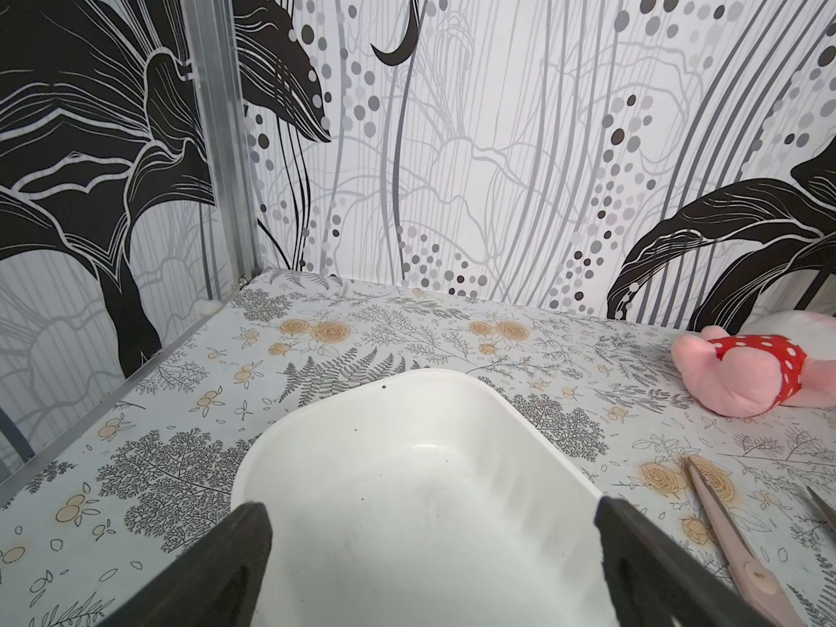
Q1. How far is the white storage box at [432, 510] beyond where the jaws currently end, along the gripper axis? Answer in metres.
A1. ~0.090 metres

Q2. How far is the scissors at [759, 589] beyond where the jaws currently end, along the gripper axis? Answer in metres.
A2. ~0.064 metres

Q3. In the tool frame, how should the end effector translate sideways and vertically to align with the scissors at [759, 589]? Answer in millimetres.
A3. 212 millimetres to the right; 159 millimetres down

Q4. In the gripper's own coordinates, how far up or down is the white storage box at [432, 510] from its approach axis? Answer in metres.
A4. 0.123 metres down

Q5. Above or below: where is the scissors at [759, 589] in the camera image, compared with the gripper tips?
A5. below

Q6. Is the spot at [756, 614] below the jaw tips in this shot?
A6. yes

